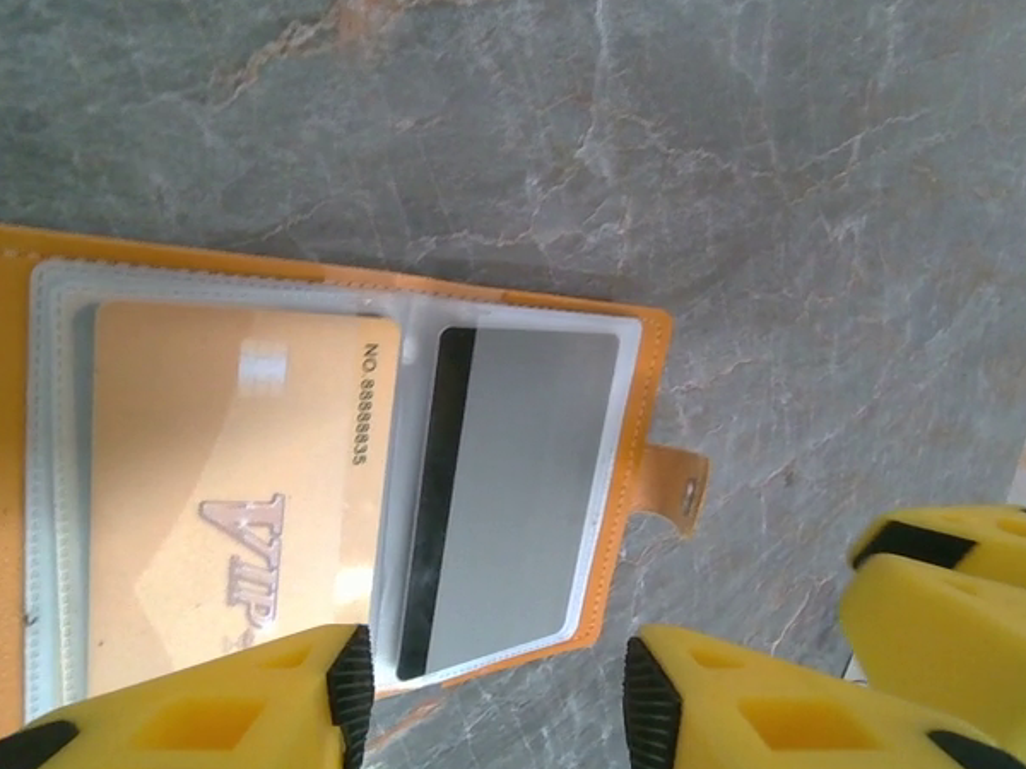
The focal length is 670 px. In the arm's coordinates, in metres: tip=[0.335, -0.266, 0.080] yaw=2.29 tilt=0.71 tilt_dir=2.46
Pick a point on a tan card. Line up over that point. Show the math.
Tan card: pixel (245, 417)
Going straight down, the gripper lands at: (318, 511)
Gap right in the picture ≈ -0.011 m
Gap up in the picture ≈ 0.023 m
Picture right, in the arm's axes = (cos(yaw), sin(yaw)) = (cos(2.29), sin(2.29)) = (-0.659, 0.752)
Picture up, in the arm's axes = (-sin(yaw), cos(yaw)) = (-0.752, -0.659)
Move = gap right × picture right + gap up × picture up = -0.011 × (-0.659, 0.752) + 0.023 × (-0.752, -0.659) = (-0.010, -0.023) m
Target = tip + move = (0.335, -0.266) + (-0.010, -0.023) = (0.325, -0.289) m
Distance to move = √((-0.010)² + (-0.023)²) = 0.025 m
Lined up already (within 0.02 m)? 0.025 ≥ 0.02, so no
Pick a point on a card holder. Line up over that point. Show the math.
Card holder: pixel (24, 489)
Going straight down, the gripper lands at: (318, 511)
Gap right in the picture ≈ -0.047 m
Gap up in the picture ≈ 0.018 m
Picture right, in the arm's axes = (cos(yaw), sin(yaw)) = (cos(2.29), sin(2.29)) = (-0.659, 0.752)
Picture up, in the arm's axes = (-sin(yaw), cos(yaw)) = (-0.752, -0.659)
Move = gap right × picture right + gap up × picture up = -0.047 × (-0.659, 0.752) + 0.018 × (-0.752, -0.659) = (0.017, -0.047) m
Target = tip + move = (0.335, -0.266) + (0.017, -0.047) = (0.352, -0.313) m
Distance to move = √(0.017² + (-0.047)²) = 0.050 m
Lined up already (within 0.02 m)? 0.050 ≥ 0.02, so no
